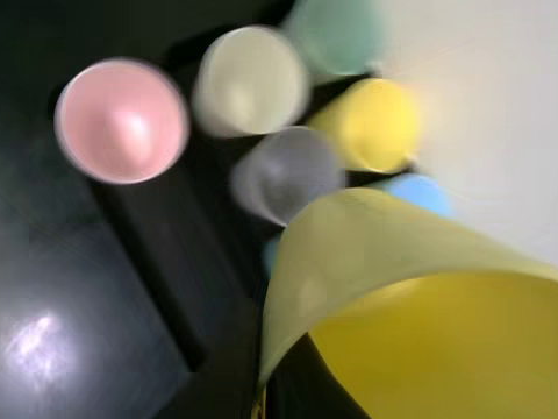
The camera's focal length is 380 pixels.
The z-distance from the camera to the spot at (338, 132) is 31.7 centimeters.
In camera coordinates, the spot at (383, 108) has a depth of 33.9 centimeters.
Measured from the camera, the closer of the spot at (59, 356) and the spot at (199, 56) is the spot at (59, 356).
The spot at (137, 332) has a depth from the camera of 31.5 centimeters.
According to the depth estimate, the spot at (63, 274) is 28.8 centimeters from the camera.
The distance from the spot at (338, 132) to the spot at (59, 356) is 29.1 centimeters.
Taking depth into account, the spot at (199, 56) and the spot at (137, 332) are 25.5 centimeters apart.
